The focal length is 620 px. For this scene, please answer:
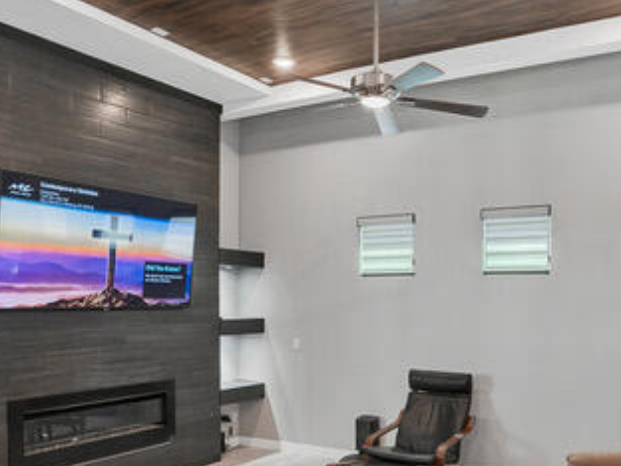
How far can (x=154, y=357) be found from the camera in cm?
547

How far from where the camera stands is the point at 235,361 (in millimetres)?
6760

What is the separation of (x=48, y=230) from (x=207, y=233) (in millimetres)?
1527

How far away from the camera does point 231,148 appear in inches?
273

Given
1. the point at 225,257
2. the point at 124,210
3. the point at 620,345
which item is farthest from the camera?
the point at 225,257

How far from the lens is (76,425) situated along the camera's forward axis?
16.3 ft

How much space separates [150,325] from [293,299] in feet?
4.76

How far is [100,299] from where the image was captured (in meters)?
5.04

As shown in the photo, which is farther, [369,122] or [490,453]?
[369,122]

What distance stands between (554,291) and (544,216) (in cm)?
62

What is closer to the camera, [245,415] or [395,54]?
[395,54]

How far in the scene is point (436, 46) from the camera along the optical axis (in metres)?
5.01

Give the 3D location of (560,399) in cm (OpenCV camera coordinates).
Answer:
(197, 131, 459)

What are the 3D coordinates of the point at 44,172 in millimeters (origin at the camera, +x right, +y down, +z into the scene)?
(-1843, -399, 4911)

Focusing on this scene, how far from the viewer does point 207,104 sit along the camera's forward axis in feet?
20.2

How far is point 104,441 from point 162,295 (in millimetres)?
1231

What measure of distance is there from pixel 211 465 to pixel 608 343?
12.2 ft

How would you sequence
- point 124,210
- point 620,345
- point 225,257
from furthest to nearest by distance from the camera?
1. point 225,257
2. point 124,210
3. point 620,345

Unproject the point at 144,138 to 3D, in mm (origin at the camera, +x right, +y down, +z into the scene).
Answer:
(-1329, -751, 5608)

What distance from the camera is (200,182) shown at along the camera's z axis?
6017mm

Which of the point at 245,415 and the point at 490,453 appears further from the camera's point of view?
the point at 245,415

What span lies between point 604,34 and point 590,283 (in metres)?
1.80

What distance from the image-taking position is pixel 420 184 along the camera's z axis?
18.2 ft
